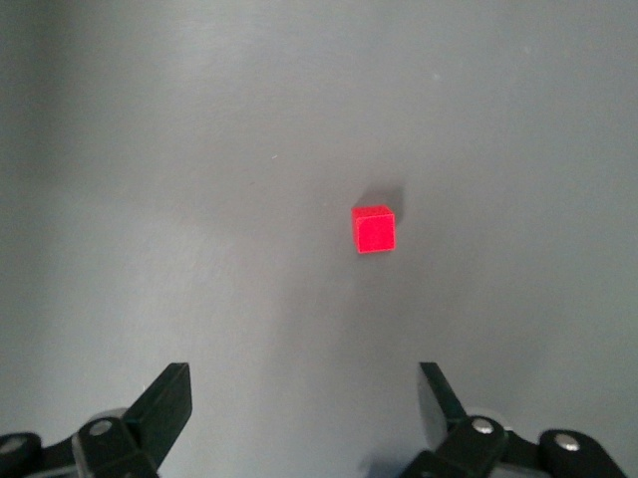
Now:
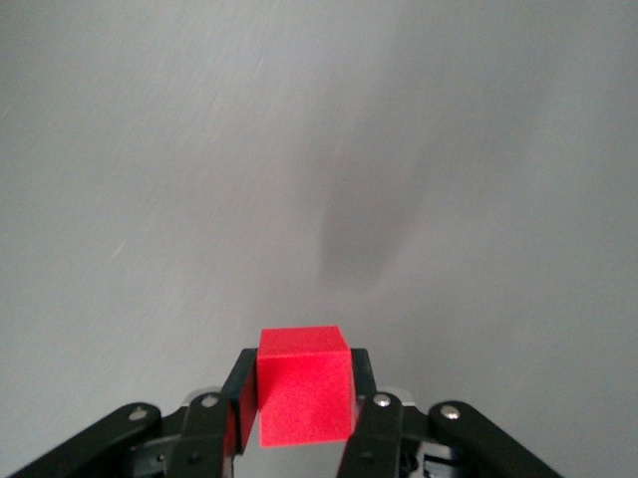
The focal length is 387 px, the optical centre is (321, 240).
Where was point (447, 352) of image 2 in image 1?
[386, 326]
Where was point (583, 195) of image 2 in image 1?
[481, 235]
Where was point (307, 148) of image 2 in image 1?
[300, 207]
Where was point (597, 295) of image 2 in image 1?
[485, 295]
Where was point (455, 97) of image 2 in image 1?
[398, 173]
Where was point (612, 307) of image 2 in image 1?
[495, 302]
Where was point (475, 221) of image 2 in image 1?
[407, 251]
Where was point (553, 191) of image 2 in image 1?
[461, 232]
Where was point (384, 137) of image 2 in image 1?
[350, 200]
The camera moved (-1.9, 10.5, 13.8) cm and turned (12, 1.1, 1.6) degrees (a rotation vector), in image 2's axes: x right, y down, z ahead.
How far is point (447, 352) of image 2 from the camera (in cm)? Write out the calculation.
Match in image 1: (386, 326)
Lens distortion: small
Without the rotation = (386, 326) rotated by (-12, -1.1, -1.6) degrees = (386, 414)
Disparity in y = 414 - 352 = 62 px
Pixels from centre = 414 - 240 = 174 px
Depth = (focal length * move down - pixels from centre * move ahead) / disparity = (387 * 10.5 - 174 * 13.8) / 62 = (4063.5 - 2401.2) / 62 = 1662.3 / 62 = 26.8 cm
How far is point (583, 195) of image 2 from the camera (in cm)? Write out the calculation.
Match in image 1: (481, 235)
Lens distortion: small
Without the rotation = (481, 235) rotated by (-12, -1.1, -1.6) degrees = (476, 312)
Disparity in y = 312 - 195 = 117 px
Pixels from centre = 312 - 240 = 72 px
Depth = (focal length * move down - pixels from centre * move ahead) / disparity = (387 * 10.5 - 72 * 13.8) / 117 = (4063.5 - 993.6) / 117 = 3069.9 / 117 = 26.2 cm
